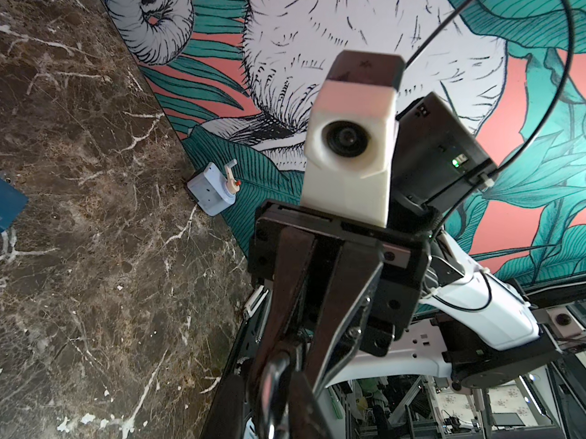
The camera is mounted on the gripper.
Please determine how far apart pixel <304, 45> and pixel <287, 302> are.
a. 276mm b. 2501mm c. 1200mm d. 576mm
d
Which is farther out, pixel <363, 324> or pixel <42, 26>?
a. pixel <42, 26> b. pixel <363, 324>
a
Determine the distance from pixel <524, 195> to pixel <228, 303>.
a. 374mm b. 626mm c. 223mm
b
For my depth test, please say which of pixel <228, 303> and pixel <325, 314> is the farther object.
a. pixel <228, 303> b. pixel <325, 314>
a
